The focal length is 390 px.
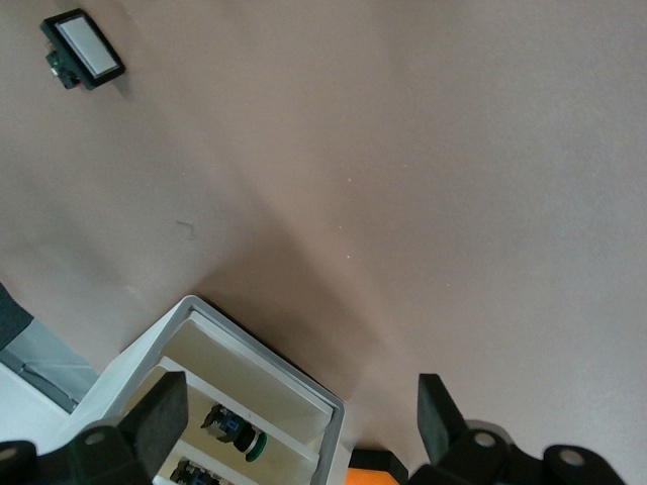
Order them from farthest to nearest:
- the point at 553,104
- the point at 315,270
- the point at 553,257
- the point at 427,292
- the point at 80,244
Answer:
the point at 80,244
the point at 315,270
the point at 427,292
the point at 553,257
the point at 553,104

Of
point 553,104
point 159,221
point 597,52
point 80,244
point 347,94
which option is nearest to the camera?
point 597,52

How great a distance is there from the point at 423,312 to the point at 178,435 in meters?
0.294

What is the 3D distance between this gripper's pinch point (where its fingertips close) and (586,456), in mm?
102

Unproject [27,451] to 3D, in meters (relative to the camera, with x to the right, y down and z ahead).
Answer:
(-0.075, 0.051, 0.098)

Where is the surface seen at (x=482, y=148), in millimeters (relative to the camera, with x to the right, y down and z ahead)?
(107, -68, 268)

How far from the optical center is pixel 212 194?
37.8 cm

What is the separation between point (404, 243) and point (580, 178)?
0.138m

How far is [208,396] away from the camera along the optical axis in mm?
485

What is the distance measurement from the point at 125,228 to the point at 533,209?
0.426 m

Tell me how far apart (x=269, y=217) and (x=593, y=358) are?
13.04 inches

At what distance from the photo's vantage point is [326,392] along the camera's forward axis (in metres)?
0.561

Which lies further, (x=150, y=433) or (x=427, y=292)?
(x=427, y=292)

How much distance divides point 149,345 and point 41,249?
0.255 metres

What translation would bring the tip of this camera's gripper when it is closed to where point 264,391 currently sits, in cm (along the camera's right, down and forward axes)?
(-7.6, 13.9, 37.9)

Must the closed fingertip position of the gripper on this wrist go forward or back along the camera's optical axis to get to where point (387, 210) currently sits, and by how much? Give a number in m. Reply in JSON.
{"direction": "forward", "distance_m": 0.163}

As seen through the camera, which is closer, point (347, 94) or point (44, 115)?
point (347, 94)

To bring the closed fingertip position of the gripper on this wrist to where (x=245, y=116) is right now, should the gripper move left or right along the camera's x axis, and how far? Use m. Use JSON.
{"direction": "left", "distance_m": 0.054}

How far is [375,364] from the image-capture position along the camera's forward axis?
18.98 inches

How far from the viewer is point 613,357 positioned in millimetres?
353

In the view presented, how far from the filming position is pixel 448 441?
0.115m

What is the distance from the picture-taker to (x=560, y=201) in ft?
0.904

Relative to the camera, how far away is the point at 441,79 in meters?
0.248

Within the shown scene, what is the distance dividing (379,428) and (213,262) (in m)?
0.363

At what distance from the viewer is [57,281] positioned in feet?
1.994

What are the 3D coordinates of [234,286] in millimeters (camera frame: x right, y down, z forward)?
(-110, 47, 467)

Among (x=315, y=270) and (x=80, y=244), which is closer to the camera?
(x=315, y=270)
